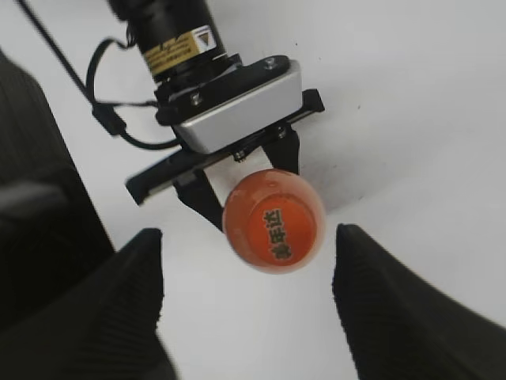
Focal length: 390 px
**Question:** Relative to the label @ [175, 51], is the camera's pointing error a rightward one?
**Answer:** yes

**Question:** In a y-up frame laid over the photo, is the y component of the offset vector from the label @ [175, 51] toward the orange cap @ [274, 214] positive or negative?
**Answer:** negative

**Question:** A curtain drawn across the picture starting from the left side would cover which first, the label @ [175, 51] or the orange cap @ [274, 214]?
**Answer:** the label

